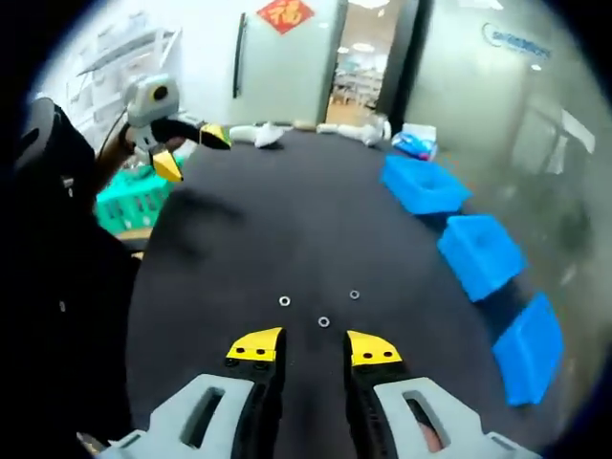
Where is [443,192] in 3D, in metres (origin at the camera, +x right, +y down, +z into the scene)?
(0.219, -0.074, 0.293)

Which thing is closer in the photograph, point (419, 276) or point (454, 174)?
point (419, 276)

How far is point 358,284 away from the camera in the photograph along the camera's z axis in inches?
8.12

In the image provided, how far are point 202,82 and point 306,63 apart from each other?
33.22 inches

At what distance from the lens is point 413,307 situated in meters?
0.19

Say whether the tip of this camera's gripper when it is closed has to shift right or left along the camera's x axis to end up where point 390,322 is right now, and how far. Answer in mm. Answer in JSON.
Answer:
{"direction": "right", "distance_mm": 63}

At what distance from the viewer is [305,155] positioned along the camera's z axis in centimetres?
40.8

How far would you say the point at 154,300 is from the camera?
0.15m

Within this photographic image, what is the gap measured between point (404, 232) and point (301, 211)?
0.15 m

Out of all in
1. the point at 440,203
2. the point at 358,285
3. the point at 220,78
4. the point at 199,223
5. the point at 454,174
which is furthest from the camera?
the point at 220,78

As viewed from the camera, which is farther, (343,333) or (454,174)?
(454,174)

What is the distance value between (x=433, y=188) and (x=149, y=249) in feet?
1.80

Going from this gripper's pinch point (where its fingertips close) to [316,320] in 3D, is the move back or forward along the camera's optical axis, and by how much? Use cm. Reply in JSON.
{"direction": "forward", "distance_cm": 4.5}

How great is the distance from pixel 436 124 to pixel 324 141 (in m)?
0.40

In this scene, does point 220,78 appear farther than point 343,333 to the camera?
Yes

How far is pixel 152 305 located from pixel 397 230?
32.2 cm

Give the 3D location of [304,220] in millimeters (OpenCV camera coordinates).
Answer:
(-14, -20, 263)

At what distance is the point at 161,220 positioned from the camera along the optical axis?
0.22m

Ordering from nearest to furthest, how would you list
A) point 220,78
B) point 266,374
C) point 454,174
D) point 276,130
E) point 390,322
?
point 266,374
point 390,322
point 276,130
point 454,174
point 220,78

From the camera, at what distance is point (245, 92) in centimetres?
123.8

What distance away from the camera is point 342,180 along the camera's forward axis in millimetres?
354

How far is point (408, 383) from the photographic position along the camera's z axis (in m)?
0.05

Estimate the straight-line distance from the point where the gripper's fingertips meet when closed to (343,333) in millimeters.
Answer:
53

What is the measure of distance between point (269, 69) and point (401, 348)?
5.731 ft

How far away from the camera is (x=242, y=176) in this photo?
319 mm

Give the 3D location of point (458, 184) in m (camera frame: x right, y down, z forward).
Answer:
(0.301, -0.109, 0.341)

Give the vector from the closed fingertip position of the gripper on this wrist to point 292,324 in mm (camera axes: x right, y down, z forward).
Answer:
(-32, 23, 39)
